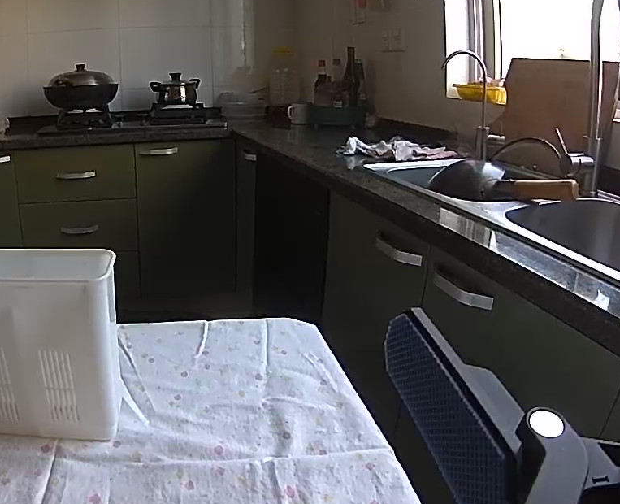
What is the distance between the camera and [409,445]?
2.844 ft

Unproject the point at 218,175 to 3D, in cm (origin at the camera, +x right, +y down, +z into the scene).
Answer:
(-36.0, -29.9, 193.2)

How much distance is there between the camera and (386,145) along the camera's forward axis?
1.322 m

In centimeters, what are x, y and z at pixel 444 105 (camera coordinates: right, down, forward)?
(46.3, -45.9, 156.9)

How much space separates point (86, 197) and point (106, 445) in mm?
1596

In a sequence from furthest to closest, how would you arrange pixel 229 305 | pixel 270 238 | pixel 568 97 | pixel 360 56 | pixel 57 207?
pixel 229 305
pixel 360 56
pixel 57 207
pixel 270 238
pixel 568 97

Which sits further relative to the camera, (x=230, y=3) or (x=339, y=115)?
(x=230, y=3)

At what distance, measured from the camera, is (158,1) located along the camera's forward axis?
2.093m

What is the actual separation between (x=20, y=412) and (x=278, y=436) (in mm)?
218

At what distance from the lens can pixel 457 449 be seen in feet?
0.289

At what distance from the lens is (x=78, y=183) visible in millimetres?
1733

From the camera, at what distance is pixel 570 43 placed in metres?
1.215

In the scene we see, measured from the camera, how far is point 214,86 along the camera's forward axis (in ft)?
7.657

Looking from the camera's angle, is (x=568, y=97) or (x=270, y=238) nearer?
(x=568, y=97)

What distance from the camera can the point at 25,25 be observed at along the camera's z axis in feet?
6.174

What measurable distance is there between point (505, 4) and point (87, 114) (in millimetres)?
1676

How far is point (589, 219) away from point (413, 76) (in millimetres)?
1002

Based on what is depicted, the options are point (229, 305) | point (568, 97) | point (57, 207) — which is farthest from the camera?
point (229, 305)

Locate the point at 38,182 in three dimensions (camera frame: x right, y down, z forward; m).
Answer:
(-1.014, -0.248, 1.673)

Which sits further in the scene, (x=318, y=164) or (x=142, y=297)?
(x=142, y=297)

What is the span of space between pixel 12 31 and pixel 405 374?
2.468m

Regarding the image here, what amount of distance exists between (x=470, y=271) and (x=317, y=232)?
588 mm

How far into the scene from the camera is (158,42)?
2159 mm
